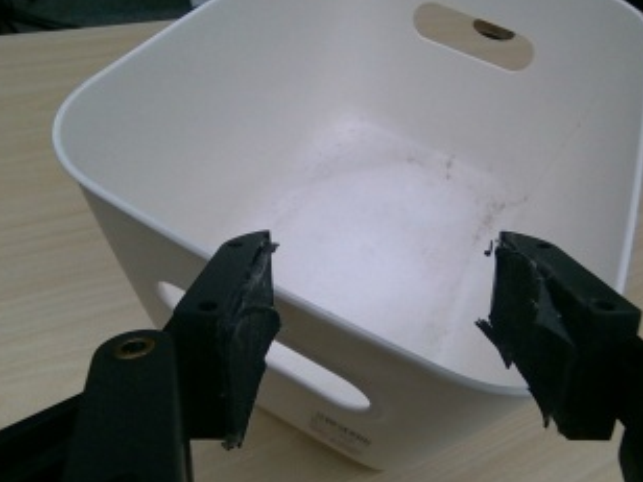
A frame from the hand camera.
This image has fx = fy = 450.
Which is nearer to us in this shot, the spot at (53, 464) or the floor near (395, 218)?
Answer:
The spot at (53, 464).
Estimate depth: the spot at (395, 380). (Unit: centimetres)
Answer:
Roughly 11.7 cm.
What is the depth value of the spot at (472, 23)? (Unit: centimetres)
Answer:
That's 52.6 cm.
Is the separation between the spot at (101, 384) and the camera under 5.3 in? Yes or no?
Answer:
yes
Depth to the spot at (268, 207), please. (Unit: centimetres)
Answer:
Roughly 32.2 cm.
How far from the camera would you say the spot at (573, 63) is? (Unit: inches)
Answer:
Around 11.0 in.
